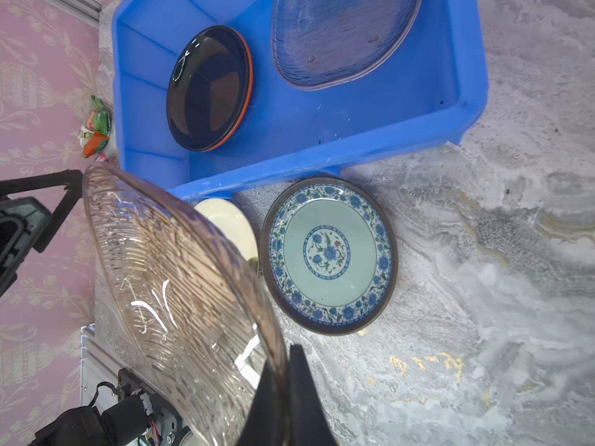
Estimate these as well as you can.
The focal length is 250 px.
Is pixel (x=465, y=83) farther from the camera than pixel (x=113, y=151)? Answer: Nope.
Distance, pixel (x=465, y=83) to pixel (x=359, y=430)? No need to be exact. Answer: 30 centimeters.
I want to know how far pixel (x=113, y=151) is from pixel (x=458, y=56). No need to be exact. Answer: 60 centimeters.
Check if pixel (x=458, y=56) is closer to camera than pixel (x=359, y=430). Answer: Yep.
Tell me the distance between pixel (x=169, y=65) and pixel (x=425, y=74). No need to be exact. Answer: 34 centimeters.
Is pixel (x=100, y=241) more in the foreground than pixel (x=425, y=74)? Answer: Yep.
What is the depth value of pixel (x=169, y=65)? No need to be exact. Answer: 36 centimeters.
